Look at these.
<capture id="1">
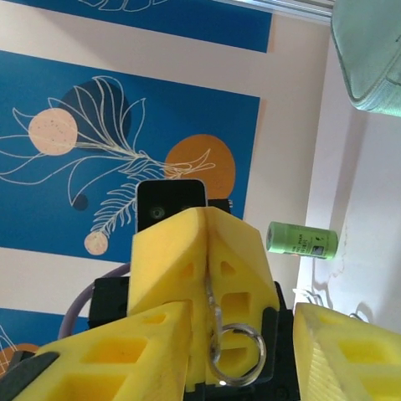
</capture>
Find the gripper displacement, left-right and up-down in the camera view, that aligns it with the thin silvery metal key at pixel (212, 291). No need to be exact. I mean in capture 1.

left by 9 millimeters / up by 2 millimeters

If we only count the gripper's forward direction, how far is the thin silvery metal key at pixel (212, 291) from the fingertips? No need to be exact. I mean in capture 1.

9 millimeters

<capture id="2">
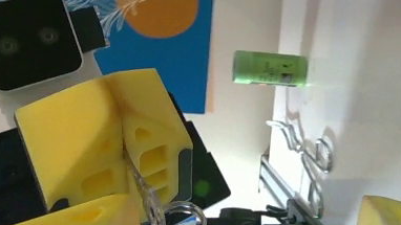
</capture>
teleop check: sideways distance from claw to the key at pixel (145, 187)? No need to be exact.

left by 35 millimeters

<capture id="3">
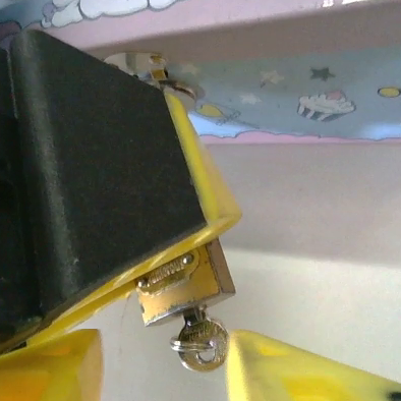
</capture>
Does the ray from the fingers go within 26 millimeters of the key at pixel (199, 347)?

yep

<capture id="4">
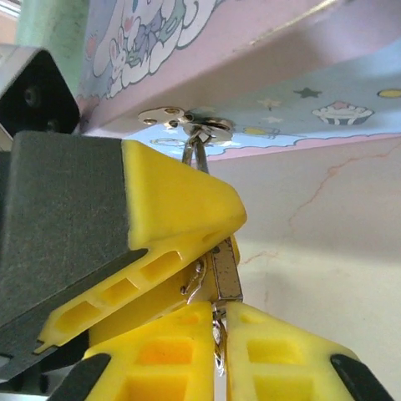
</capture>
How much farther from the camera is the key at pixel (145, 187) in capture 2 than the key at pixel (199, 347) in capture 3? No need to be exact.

29 millimeters

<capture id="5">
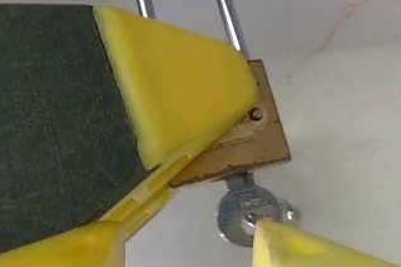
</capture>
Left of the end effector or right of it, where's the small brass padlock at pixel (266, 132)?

right

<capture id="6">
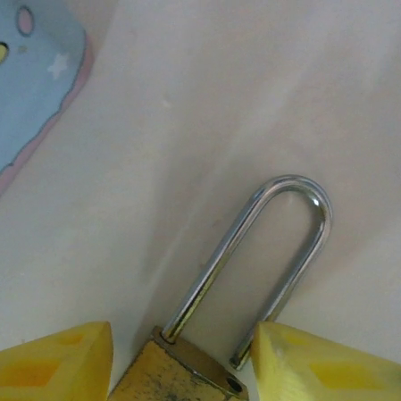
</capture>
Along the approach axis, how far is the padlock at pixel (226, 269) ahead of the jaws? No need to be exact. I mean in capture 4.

6 millimeters

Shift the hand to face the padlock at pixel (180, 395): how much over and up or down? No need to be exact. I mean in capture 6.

left by 1 millimeter / down by 12 millimeters

